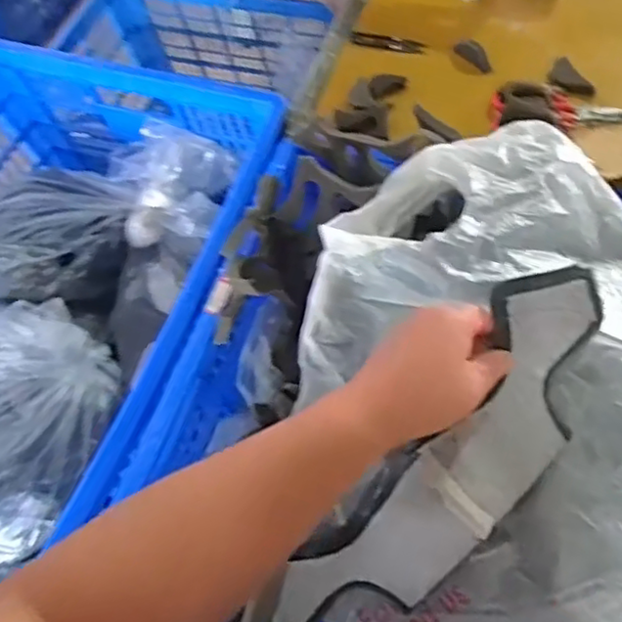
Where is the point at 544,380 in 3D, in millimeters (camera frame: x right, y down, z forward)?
(170, 50, 458)

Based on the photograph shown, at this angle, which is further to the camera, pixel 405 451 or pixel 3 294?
pixel 3 294

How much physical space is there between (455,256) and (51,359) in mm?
584

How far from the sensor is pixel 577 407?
0.456 meters

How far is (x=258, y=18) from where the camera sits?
1201mm

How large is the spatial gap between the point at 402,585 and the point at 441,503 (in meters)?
0.078

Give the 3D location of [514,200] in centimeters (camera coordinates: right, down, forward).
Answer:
(16.6, -8.9, 49.7)

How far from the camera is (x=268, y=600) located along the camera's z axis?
1.643ft

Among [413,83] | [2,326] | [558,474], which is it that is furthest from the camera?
[2,326]

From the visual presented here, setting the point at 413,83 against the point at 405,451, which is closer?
the point at 405,451

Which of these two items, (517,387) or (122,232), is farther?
(122,232)

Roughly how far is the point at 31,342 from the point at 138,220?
0.192 metres

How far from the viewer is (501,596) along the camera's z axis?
0.461 m

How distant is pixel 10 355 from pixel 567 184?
68.4 cm

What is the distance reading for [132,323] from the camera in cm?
91.9

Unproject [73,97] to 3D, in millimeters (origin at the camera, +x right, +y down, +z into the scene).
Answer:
(-365, -339, 1033)

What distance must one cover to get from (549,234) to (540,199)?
0.031 meters

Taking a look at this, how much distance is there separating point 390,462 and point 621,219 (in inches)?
11.98

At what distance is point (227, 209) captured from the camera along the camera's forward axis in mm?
733

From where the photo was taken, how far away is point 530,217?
500 mm

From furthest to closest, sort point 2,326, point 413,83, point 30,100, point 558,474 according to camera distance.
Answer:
point 30,100
point 2,326
point 413,83
point 558,474

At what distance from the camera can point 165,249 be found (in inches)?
36.25

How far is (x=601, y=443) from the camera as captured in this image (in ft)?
1.474
